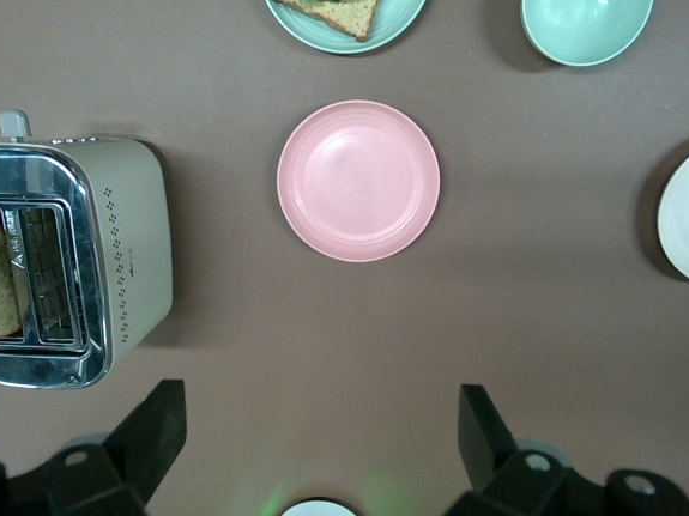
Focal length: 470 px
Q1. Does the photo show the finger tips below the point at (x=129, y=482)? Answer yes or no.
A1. No

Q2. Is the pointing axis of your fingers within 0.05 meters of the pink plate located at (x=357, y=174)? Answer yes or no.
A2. No

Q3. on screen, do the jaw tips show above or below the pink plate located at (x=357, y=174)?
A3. Below

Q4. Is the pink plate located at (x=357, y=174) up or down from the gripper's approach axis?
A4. up

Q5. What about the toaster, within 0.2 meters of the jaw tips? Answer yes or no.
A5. No

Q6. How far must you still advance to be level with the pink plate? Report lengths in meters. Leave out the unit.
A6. 0.430

